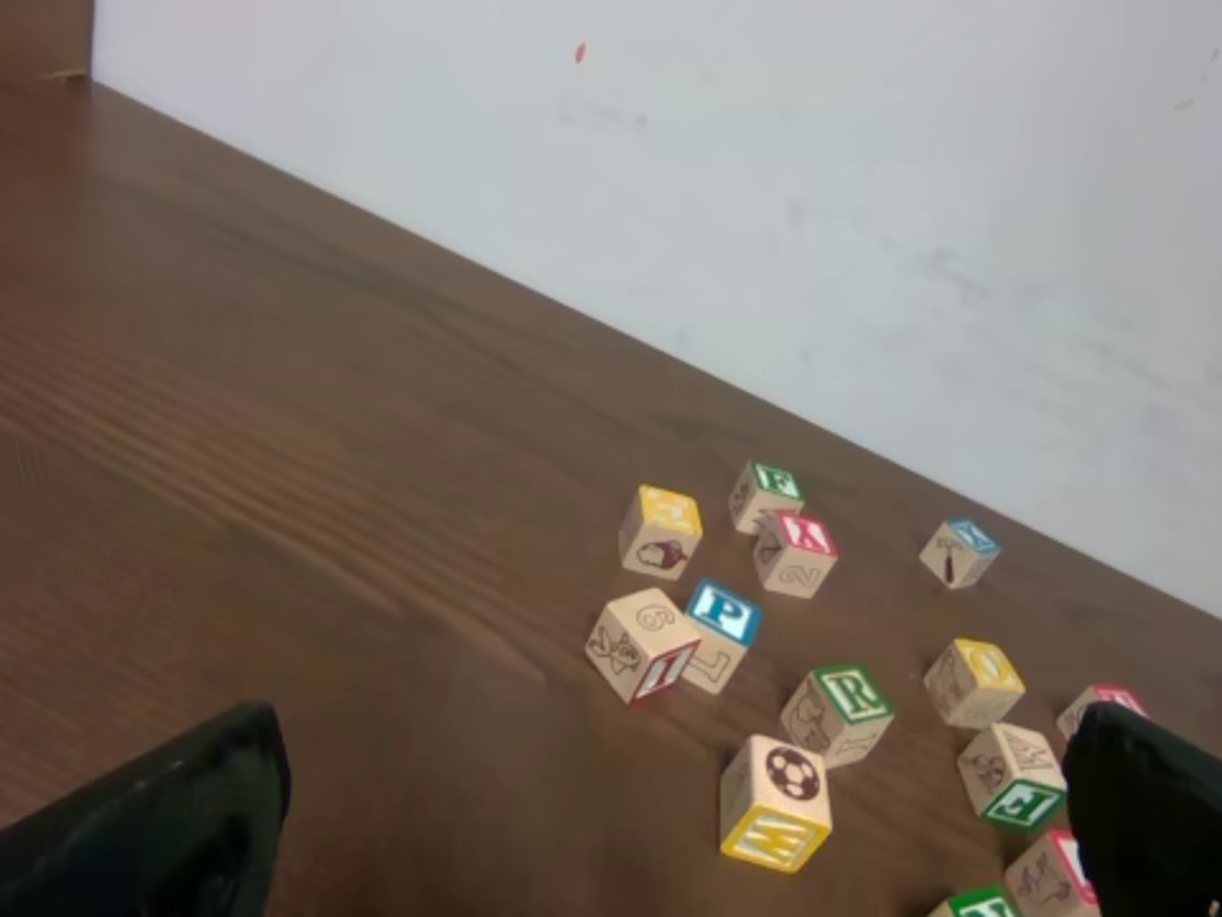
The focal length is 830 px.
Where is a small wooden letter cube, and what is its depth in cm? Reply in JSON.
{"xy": [836, 714], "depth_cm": 33.0}
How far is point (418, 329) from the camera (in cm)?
50.7
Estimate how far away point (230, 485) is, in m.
0.34
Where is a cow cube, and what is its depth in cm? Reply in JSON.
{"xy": [973, 683], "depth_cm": 38.8}
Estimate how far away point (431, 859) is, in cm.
24.8
